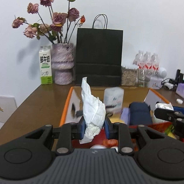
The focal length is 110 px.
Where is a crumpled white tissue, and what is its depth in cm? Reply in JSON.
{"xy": [92, 110], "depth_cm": 13.8}
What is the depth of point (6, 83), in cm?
72.3
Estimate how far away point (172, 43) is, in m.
0.65
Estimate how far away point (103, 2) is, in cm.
54.1
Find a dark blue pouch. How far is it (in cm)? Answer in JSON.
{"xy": [139, 113], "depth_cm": 32.4}
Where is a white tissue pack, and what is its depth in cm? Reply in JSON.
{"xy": [113, 99], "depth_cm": 35.2}
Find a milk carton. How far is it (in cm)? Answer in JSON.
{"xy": [45, 64], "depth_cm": 59.8}
